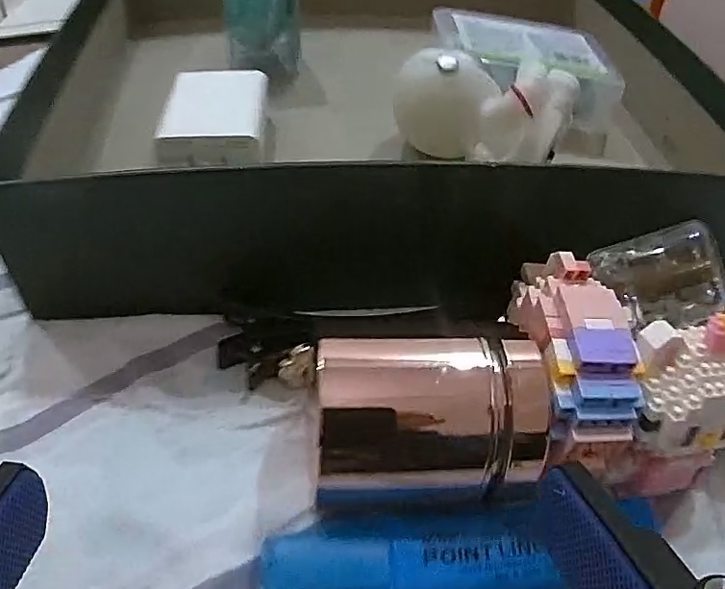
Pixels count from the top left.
Need depth of the teal roll at (262, 1) from the camera. I need it in centimeters.
Answer:
I'd estimate 23.9 centimetres.
Is it the rose-gold cylinder at (424, 424) or the white toy at (472, 107) that's closer to the camera?
Answer:
Should be the rose-gold cylinder.
Is the dark green box at (376, 232) nearer to the point the photo was taken from than pixel (52, 6)? True or false?
Answer:
true
What's the camera depth reading for the black clip at (253, 337), in centimeters?
Answer:
16.5 centimetres, roughly.
What's the straight distance from the rose-gold cylinder at (424, 424) over to the black clip at (253, 337), in centimeters?
Answer:
~6.5 centimetres
Please report how much more distance separates the camera from the small white box at (214, 116) than from the blue marker at (395, 568). I need it in centimeters.
Answer:
Roughly 8.8 centimetres.
